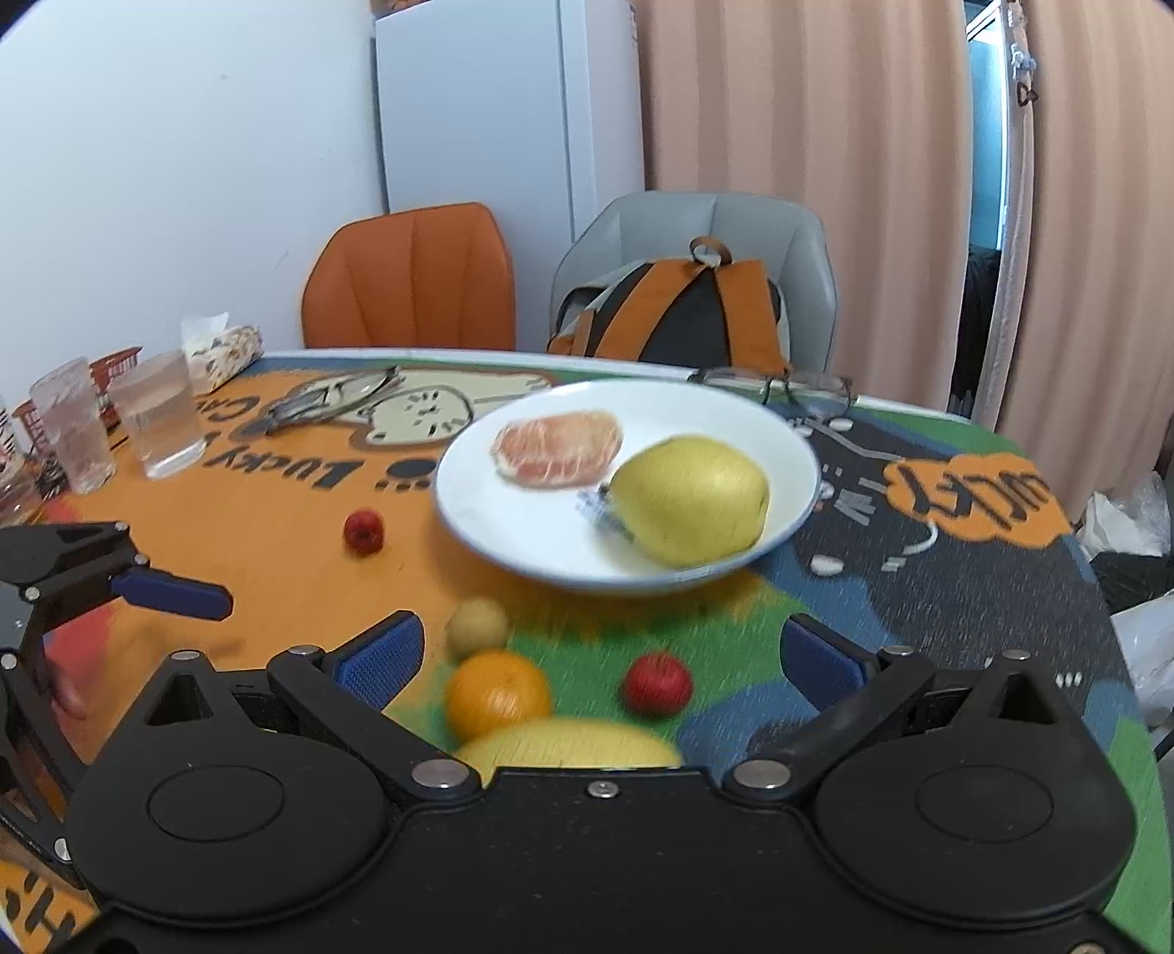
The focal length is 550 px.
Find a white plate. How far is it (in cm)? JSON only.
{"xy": [540, 534], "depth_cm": 29.0}
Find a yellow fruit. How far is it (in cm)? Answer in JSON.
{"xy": [690, 501], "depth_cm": 22.8}
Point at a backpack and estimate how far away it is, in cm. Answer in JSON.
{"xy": [687, 312], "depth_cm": 72.5}
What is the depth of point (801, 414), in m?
0.413
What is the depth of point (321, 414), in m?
0.454
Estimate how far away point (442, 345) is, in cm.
110.6
